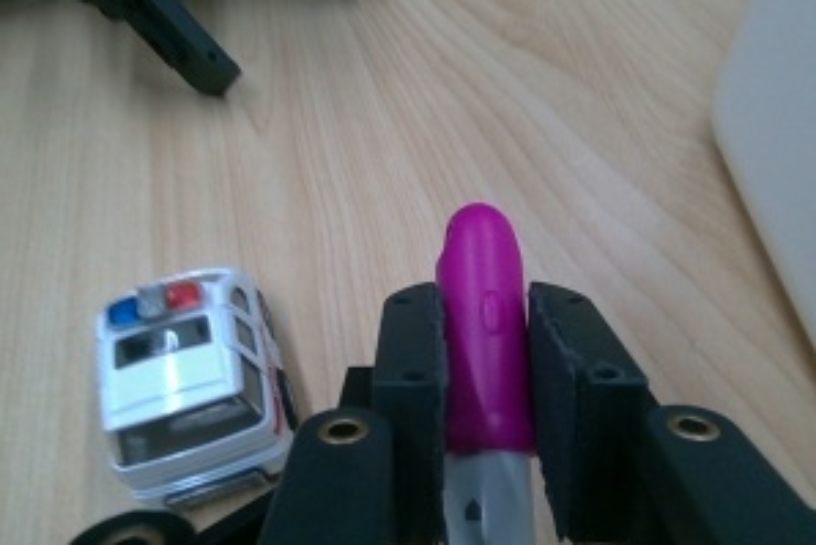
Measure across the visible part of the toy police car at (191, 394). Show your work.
Real size: about 5.0 cm
Opposite edges: (159, 280), (218, 489)
Size in pixels = sqrt((218 - 159)^2 + (489 - 280)^2) = 217 px
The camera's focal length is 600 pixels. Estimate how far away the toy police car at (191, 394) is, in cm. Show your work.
Distance = focal length * real size / size in pixels = 600 * 5.0 / 217 = 13.8 cm
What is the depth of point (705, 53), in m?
0.258
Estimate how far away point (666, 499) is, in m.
0.062
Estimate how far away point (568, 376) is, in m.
0.076
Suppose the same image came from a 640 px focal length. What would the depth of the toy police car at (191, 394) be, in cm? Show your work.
Distance = focal length * real size / size in pixels = 640 * 5.0 / 217 = 14.7 cm
